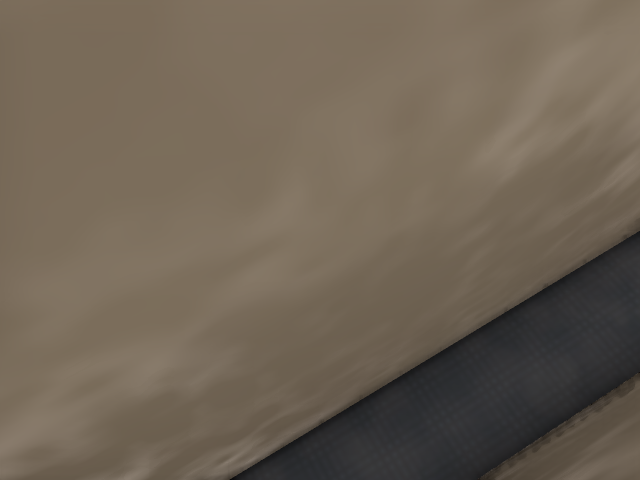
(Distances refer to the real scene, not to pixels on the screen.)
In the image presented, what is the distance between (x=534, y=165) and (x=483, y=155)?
4.8 cm

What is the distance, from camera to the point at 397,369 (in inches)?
17.62

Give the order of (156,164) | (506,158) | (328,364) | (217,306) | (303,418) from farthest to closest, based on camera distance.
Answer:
(303,418) > (328,364) > (506,158) > (217,306) > (156,164)

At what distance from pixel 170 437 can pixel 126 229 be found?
7.17 inches

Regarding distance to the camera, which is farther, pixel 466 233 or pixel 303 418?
pixel 303 418

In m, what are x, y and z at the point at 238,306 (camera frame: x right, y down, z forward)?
(-0.029, 0.024, 0.194)

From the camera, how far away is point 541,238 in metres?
0.345

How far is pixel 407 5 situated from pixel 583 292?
453 millimetres

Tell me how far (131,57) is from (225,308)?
0.112 m

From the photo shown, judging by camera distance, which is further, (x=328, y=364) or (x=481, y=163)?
(x=328, y=364)

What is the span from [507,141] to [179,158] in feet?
0.427

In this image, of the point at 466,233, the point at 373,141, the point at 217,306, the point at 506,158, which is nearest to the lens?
the point at 373,141

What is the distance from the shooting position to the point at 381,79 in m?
0.133

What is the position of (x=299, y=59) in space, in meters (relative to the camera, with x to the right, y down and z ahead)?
(-0.004, -0.038, 0.114)

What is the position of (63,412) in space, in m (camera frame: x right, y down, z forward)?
(-0.089, 0.060, 0.190)

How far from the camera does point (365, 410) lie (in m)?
0.468

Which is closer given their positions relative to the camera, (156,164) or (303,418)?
(156,164)

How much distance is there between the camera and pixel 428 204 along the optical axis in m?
0.209

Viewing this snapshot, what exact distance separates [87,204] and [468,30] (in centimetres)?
9.9

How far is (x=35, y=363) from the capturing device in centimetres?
15.5

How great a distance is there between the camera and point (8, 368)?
0.492 ft

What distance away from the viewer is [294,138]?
0.440 ft

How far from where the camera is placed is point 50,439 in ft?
0.663
